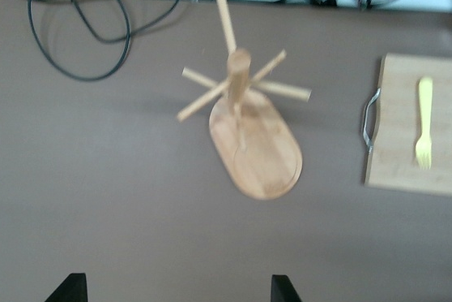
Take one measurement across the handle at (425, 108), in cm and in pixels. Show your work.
Real size ~ 10.3 cm
Edges: (425, 76), (425, 134)
Apparent size = 134 - 76 = 58 px
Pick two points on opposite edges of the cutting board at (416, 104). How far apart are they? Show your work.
Real size ~ 24.2 cm
Edges: (409, 190), (420, 57)
Apparent size = sqrt((420 - 409)**2 + (190 - 57)**2) = 133 px
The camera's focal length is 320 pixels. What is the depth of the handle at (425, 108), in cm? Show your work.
Depth = focal length * real size / apparent size = 320 * 10.3 / 58 = 56.8 cm
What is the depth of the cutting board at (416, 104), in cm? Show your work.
Depth = focal length * real size / apparent size = 320 * 24.2 / 133 = 58.2 cm
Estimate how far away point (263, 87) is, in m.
0.38
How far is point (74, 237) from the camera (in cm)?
64.9
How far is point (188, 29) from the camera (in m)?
0.62
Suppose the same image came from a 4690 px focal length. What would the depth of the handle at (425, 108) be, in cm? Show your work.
Depth = focal length * real size / apparent size = 4690 * 10.3 / 58 = 832.9 cm
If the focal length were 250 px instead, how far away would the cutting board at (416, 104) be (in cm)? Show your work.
Depth = focal length * real size / apparent size = 250 * 24.2 / 133 = 45.5 cm
